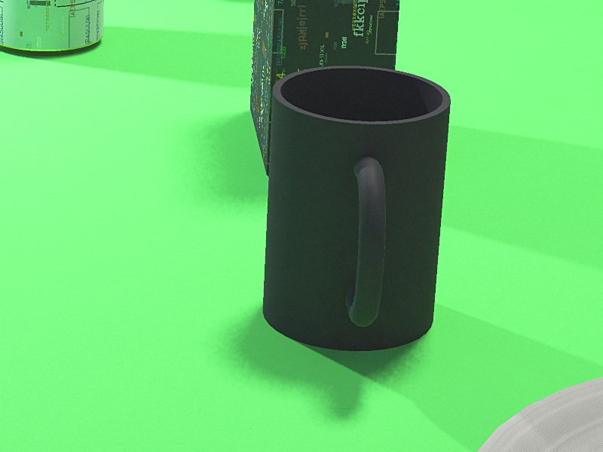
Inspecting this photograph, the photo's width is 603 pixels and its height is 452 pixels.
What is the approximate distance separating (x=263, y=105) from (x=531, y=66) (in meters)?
0.218

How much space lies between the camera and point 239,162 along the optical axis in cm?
99.6

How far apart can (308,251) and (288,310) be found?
0.095ft

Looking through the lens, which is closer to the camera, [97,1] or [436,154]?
[436,154]

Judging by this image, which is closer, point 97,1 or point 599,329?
point 599,329

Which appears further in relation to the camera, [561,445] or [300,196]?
[300,196]

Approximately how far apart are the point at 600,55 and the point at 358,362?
432 mm

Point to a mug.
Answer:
(354, 206)

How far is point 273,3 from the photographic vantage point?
37.34 inches

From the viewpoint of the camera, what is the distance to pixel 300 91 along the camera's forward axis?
2.719ft

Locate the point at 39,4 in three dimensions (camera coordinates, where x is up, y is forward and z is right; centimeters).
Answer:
(11.9, 111.5, -14.0)

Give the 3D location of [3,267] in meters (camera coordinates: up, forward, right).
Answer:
(-0.017, 0.869, -0.124)

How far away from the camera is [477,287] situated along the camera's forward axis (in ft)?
2.865

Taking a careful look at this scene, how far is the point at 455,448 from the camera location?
742mm

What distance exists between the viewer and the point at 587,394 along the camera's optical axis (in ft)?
2.419

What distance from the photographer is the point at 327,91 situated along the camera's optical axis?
837 millimetres

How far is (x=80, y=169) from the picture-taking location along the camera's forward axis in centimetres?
97.7

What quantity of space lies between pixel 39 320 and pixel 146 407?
0.277 ft
